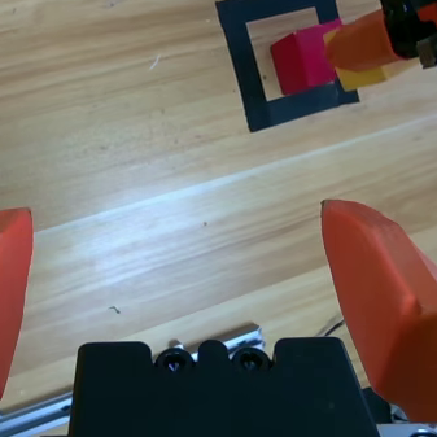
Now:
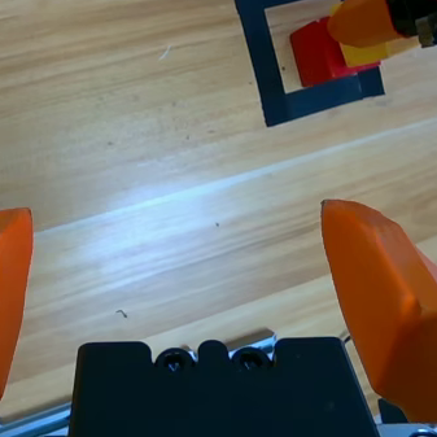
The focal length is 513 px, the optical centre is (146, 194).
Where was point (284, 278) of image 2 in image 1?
[268, 274]
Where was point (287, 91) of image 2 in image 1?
[268, 99]
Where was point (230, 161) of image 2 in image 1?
[216, 164]
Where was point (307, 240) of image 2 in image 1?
[290, 239]
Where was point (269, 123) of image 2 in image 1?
[251, 129]
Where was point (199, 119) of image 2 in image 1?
[186, 125]
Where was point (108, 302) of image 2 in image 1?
[101, 298]
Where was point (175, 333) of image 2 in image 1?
[165, 328]
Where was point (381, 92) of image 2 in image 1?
[357, 100]
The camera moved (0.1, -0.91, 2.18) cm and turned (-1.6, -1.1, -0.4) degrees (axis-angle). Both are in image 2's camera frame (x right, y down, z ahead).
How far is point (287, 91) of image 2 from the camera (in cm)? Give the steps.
In image 1: (268, 99)
Lens distortion: small
With the camera's turn undone = (268, 99) rotated by (1.6, 1.1, 0.4) degrees = (280, 85)
Parallax in x = 280 − 287 = -7 px, too small to triangulate
Depth ≈ 37.1 cm
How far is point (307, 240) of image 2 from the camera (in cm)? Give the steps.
In image 1: (290, 239)
Lens distortion: small
With the camera's turn undone = (290, 239) rotated by (1.6, 1.1, 0.4) degrees = (300, 226)
Parallax in y = 226 − 240 = -14 px
Pixels from centre = 226 − 194 = 32 px
Depth = (focal length × move down − pixels from centre × move ahead) / parallax = (513 × (-0.91) − 32 × 2.18) / (-14) = (-466.83 − 69.76) / (-14) = -536.59 / (-14) = 38.3 cm
